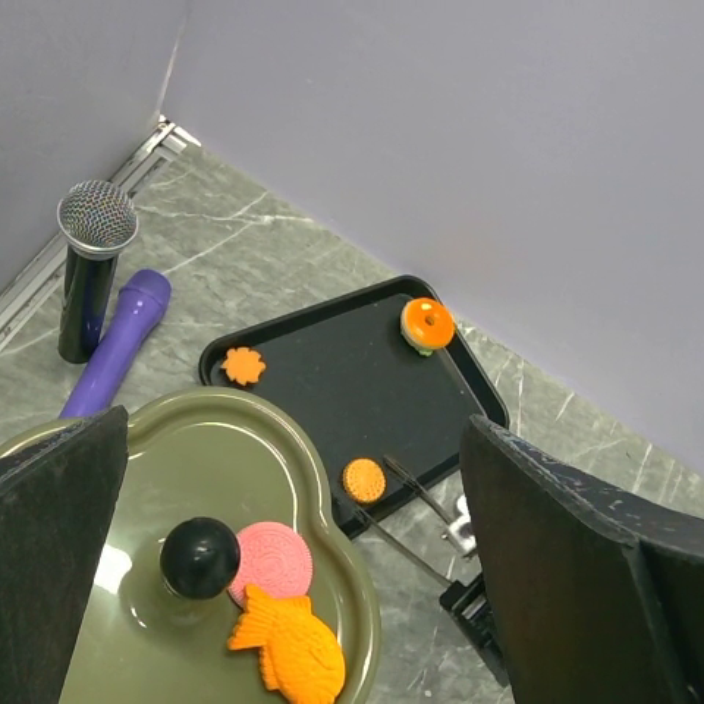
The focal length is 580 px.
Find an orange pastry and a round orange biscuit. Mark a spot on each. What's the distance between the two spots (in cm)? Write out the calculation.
Orange pastry: at (302, 660), depth ~ 25.3 cm
Round orange biscuit: at (364, 477), depth ~ 61.1 cm
Gap in the image plane ~ 5.8 cm
Depth gap = 61.1 - 25.3 = 35.8 cm
Distance = sqrt(gap in the image plane**2 + depth gap**2) = sqrt(5.8**2 + 35.8**2) = 36.3 cm
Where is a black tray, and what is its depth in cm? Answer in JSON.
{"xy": [343, 373], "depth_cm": 66.8}
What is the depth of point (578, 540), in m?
0.08
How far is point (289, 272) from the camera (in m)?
0.70
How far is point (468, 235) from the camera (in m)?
0.70
